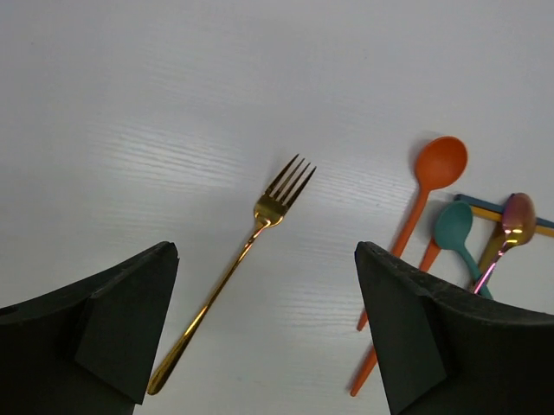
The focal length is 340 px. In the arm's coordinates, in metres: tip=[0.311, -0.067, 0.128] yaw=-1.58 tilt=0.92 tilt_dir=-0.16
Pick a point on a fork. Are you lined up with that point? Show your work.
Fork: at (272, 207)
Going straight down, the gripper lands at: (245, 235)
Error right in the image ≈ 0.021 m
Error up in the image ≈ 0.022 m
Image right, in the arm's axes = (cos(yaw), sin(yaw)) = (cos(-1.58), sin(-1.58)) = (-0.009, -1.000)
Image up, in the arm's axes = (-sin(yaw), cos(yaw)) = (1.000, -0.009)
Move = error right × image right + error up × image up = 0.021 × (-0.009, -1.000) + 0.022 × (1.000, -0.009) = (0.022, -0.021) m
New position = tip + move = (0.311, -0.067) + (0.022, -0.021) = (0.333, -0.088) m
Distance to move = √(0.022² + (-0.021)²) = 0.030 m
Lined up (within 0.02 m)? 0.030 ≥ 0.02, so no
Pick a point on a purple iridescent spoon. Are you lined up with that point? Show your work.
Purple iridescent spoon: at (518, 216)
Going straight down, the gripper lands at: (245, 235)
Error right in the image ≈ 0.233 m
Error up in the image ≈ 0.012 m
Image right, in the arm's axes = (cos(yaw), sin(yaw)) = (cos(-1.58), sin(-1.58)) = (-0.009, -1.000)
Image up, in the arm's axes = (-sin(yaw), cos(yaw)) = (1.000, -0.009)
Move = error right × image right + error up × image up = 0.233 × (-0.009, -1.000) + 0.012 × (1.000, -0.009) = (0.010, -0.233) m
New position = tip + move = (0.311, -0.067) + (0.010, -0.233) = (0.321, -0.300) m
Distance to move = √(0.010² + (-0.233)²) = 0.233 m
Lined up (within 0.02 m)? 0.233 ≥ 0.02, so no
